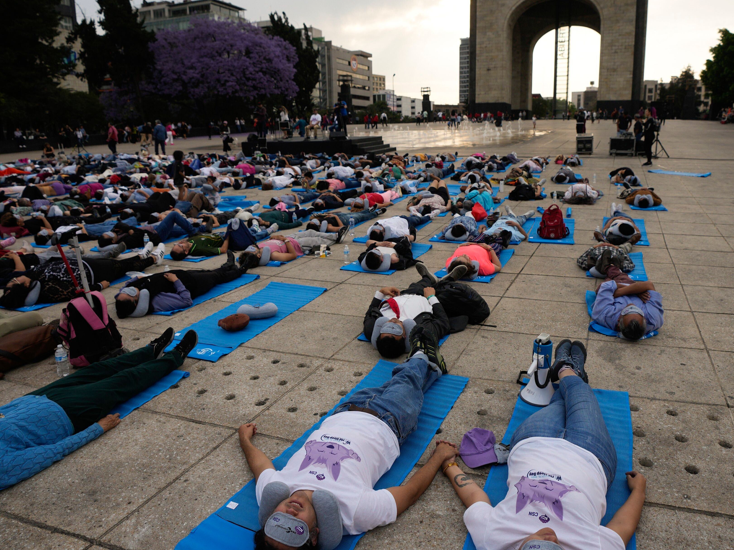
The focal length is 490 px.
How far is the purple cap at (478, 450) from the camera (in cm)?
356.6
